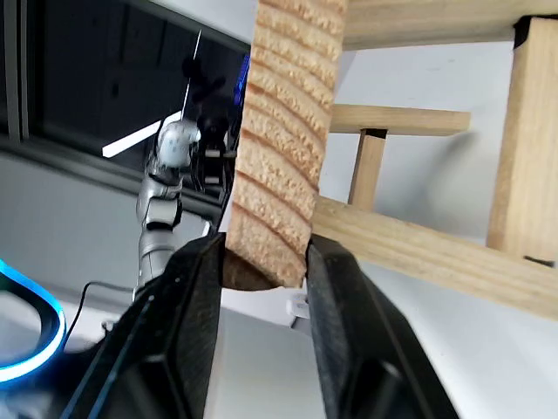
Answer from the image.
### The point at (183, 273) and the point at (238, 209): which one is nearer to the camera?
point at (183, 273)

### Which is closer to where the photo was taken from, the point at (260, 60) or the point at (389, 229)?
point at (260, 60)

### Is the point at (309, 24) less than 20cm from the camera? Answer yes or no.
yes

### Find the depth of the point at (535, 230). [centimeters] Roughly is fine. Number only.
13

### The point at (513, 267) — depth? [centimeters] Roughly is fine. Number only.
12

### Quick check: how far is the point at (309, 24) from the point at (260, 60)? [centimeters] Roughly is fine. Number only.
2

